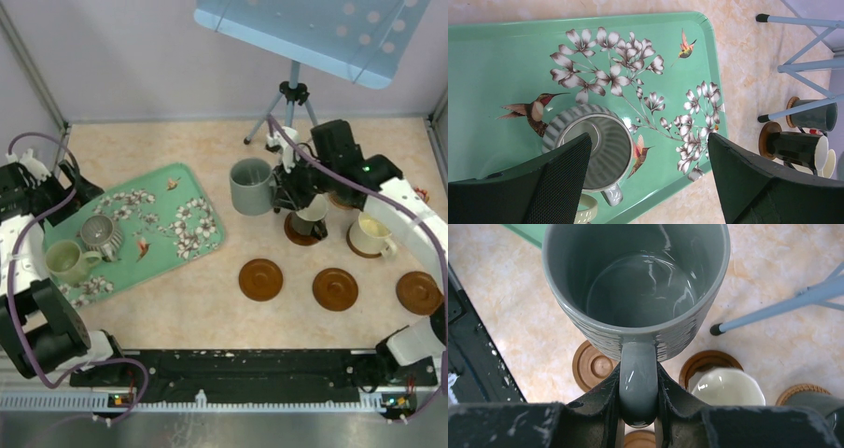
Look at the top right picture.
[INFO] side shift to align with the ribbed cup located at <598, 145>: left: 7.3 centimeters
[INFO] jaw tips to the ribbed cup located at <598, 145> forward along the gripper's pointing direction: 6.8 centimeters
